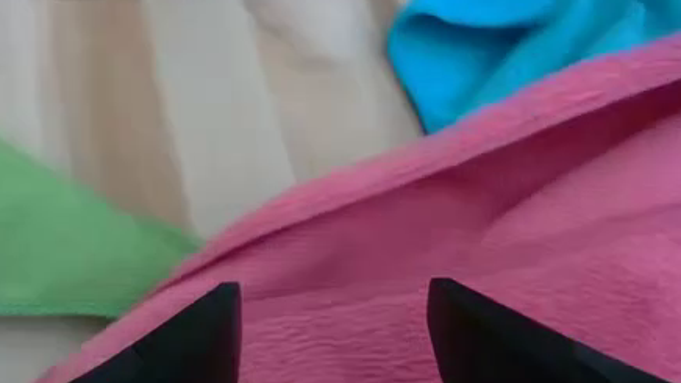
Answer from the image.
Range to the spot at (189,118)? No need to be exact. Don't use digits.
one hundred eighty-eight millimetres
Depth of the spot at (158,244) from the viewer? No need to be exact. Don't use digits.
one hundred forty-three millimetres
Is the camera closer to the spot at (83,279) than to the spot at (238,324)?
no
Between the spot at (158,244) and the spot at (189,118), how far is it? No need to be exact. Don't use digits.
sixty-three millimetres
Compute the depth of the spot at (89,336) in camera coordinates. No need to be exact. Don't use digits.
one hundred forty millimetres
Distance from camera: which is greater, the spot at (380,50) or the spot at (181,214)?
the spot at (380,50)
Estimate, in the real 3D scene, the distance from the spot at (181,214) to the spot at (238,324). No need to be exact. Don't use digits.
eighty-five millimetres
